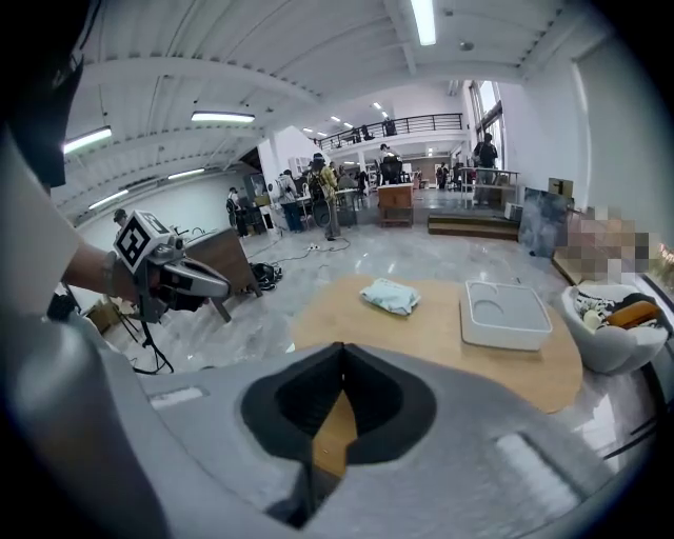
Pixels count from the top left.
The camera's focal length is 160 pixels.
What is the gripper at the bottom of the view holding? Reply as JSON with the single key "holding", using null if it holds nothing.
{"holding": null}

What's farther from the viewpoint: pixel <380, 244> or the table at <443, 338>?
pixel <380, 244>

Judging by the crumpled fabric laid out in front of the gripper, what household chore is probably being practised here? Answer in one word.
Laundry

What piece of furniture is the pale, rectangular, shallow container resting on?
A light wooden table

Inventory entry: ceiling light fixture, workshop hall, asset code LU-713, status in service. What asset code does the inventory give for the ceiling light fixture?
The ceiling light fixture's asset code is LU-713.

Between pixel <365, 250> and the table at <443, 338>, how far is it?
189cm

